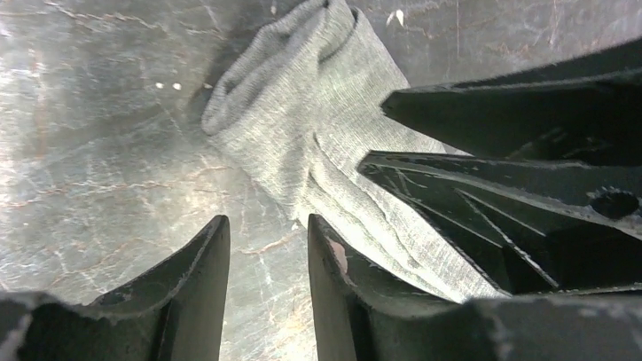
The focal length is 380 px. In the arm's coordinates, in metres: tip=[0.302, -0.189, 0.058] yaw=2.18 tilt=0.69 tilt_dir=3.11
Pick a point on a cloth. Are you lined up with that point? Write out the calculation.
Cloth: pixel (295, 121)
Going straight down, the gripper lands at: (223, 181)
Error right in the picture ≈ 0.023 m
Error up in the picture ≈ 0.034 m
Picture right, in the arm's axes = (cos(yaw), sin(yaw)) = (cos(2.18), sin(2.18)) = (-0.572, 0.820)
Picture up, in the arm's axes = (-sin(yaw), cos(yaw)) = (-0.820, -0.572)
Move = error right × picture right + error up × picture up = 0.023 × (-0.572, 0.820) + 0.034 × (-0.820, -0.572) = (-0.041, -0.001) m
Goal = tip + move = (0.302, -0.189) + (-0.041, -0.001) = (0.261, -0.190) m
Length of the move = √((-0.041)² + (-0.001)²) = 0.041 m
Lined up (within 0.02 m)? 0.041 ≥ 0.02, so no
